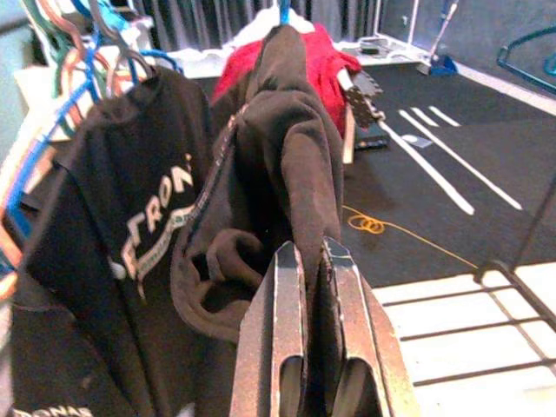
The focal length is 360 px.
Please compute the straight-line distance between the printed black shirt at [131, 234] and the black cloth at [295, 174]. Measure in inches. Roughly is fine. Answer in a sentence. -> The segment joining the printed black shirt at [131, 234] and the black cloth at [295, 174] has a length of 10 in.
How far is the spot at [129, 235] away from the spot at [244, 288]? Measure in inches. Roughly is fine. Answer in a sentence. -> The spot at [244, 288] lies at a distance from the spot at [129, 235] of about 9 in.
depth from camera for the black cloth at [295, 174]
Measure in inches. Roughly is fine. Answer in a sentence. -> By my estimate, the black cloth at [295, 174] is 5 in from the camera.
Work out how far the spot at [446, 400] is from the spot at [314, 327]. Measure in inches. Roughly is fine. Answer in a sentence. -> The distance from the spot at [446, 400] to the spot at [314, 327] is 38 in.
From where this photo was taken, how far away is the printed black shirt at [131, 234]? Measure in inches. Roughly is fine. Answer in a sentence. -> The estimated depth of the printed black shirt at [131, 234] from the camera is 12 in.
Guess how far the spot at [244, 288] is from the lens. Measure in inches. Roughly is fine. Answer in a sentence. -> Along the camera's viewing axis, the spot at [244, 288] is 4 in out.
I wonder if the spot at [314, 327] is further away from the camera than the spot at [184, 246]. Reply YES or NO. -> NO
